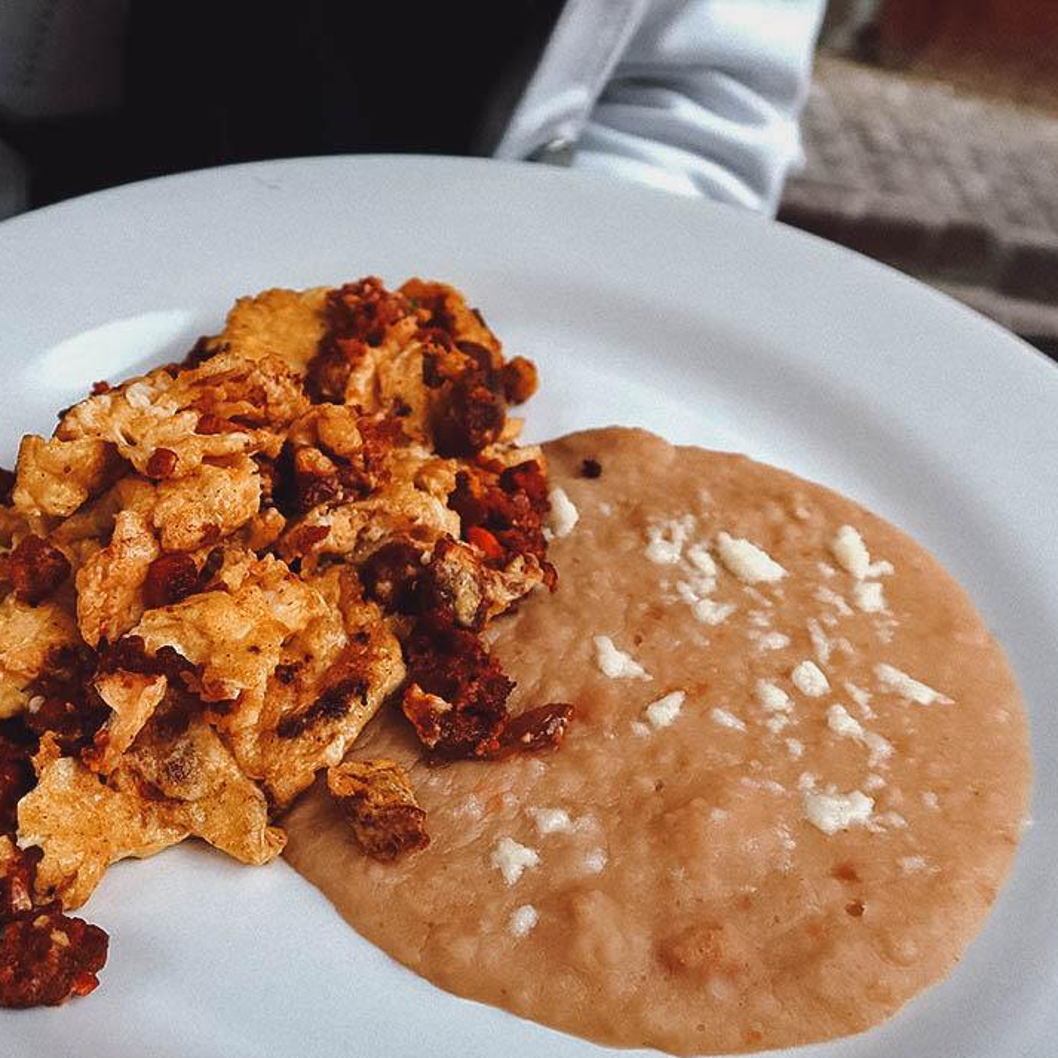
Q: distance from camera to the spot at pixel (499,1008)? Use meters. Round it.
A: 0.23 m.
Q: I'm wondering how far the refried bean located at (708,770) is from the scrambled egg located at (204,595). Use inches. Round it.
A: 3 in.
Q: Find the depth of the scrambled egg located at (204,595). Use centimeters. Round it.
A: 24 cm.
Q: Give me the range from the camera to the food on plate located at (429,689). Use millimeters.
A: 255 mm.
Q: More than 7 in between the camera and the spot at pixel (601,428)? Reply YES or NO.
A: YES.
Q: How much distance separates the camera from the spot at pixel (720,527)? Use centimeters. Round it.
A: 28 cm.
